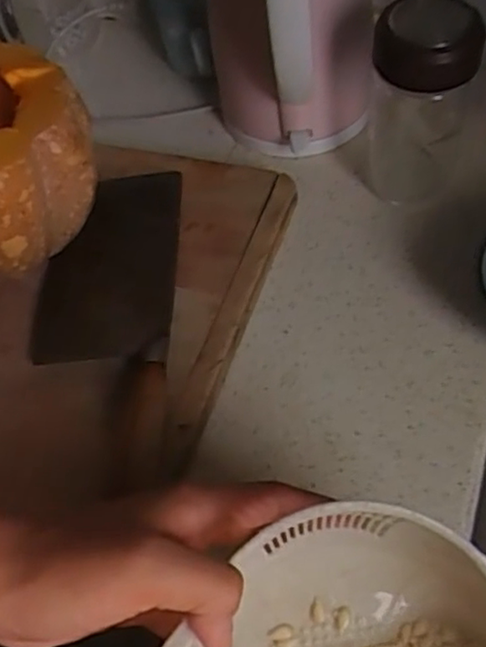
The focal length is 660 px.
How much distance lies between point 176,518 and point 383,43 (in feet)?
1.180

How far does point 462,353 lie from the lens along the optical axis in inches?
19.21

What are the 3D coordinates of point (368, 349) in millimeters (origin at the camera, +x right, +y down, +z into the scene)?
(96, 20, 505)

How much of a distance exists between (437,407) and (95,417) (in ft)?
0.790

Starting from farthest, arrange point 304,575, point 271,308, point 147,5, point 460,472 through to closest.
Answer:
point 147,5 > point 271,308 > point 460,472 > point 304,575

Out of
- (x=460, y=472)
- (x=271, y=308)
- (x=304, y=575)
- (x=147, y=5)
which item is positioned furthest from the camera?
(x=147, y=5)

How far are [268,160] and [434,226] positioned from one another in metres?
0.177

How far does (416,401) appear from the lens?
1.567 feet

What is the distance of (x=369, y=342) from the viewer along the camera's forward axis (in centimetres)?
50.8

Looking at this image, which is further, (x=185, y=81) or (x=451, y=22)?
(x=185, y=81)

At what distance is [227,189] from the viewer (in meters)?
0.572

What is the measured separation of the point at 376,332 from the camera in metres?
0.511

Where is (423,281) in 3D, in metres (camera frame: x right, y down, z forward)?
(0.145, -0.034, 0.524)

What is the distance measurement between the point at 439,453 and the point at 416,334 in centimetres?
9.4

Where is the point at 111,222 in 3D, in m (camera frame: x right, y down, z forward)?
(-0.115, -0.089, 0.582)

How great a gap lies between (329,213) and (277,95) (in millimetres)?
112

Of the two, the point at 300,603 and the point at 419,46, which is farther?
the point at 419,46

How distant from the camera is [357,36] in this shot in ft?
1.794

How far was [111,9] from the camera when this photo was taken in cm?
70.8

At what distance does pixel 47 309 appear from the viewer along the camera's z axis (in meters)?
0.535

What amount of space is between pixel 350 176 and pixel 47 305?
0.954 ft

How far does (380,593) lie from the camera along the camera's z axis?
365 mm

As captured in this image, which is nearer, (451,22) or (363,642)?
(363,642)
